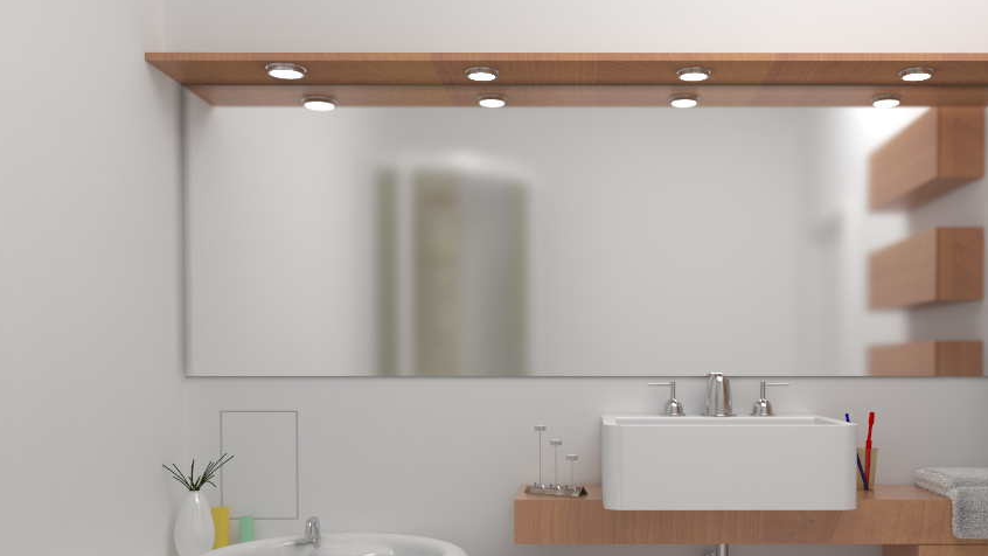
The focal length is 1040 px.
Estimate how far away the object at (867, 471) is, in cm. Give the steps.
Edges: (866, 448), (868, 490)
Physical size ≈ 12.4 cm
Size in the image = √((868 - 866)² + (490 - 448)²) = 42 px
Distance = focal length × physical size / size in the image = 1040 × 12.4 / 42 = 307.0 cm
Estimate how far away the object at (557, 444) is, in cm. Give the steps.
Edges: (543, 425), (543, 494)
Physical size ≈ 19.9 cm
Size in the image = 494 - 425 = 69 px
Distance = focal length × physical size / size in the image = 1040 × 19.9 / 69 = 299.9 cm
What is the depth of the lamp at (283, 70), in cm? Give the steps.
Edges: (265, 68), (306, 71)
Physical size ≈ 11.9 cm
Size in the image = √((306 - 265)² + (71 - 68)²) = 41 px
Distance = focal length × physical size / size in the image = 1040 × 11.9 / 41 = 301.9 cm
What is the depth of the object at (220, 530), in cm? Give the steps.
Edges: (219, 506), (222, 547)
Physical size ≈ 12.4 cm
Size in the image = √((222 - 219)² + (547 - 506)²) = 41 px
Distance = focal length × physical size / size in the image = 1040 × 12.4 / 41 = 314.5 cm
